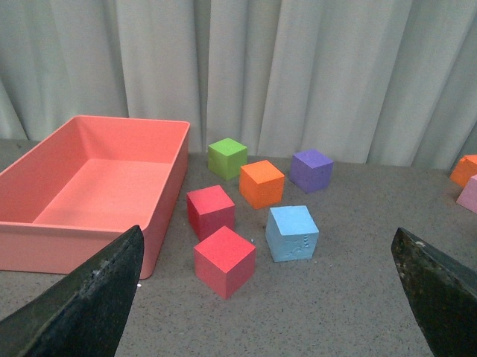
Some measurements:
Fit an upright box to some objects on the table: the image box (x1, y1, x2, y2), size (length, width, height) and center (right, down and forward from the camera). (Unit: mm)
1. pink cube: [194, 227, 256, 299]; [61, 60, 58]; [-18, 117, 399] mm
2. light blue cube: [265, 205, 319, 262]; [65, 60, 59]; [77, 88, 455] mm

